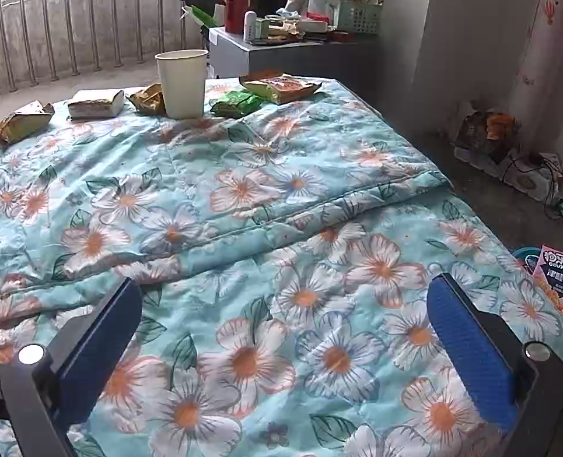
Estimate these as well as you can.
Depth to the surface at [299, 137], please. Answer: About 428 mm from the camera.
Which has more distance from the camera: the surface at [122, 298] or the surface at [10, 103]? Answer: The surface at [10, 103], by depth.
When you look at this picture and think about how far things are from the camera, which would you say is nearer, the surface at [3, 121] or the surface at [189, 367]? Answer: Going with the surface at [189, 367].
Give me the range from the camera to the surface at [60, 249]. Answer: The camera is 272 mm from the surface at [60, 249].
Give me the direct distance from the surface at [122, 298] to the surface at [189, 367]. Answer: Estimated: 145 mm.
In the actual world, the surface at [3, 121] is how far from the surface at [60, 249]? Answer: Approximately 301 mm.
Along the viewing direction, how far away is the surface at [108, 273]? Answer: Close to 265 mm.
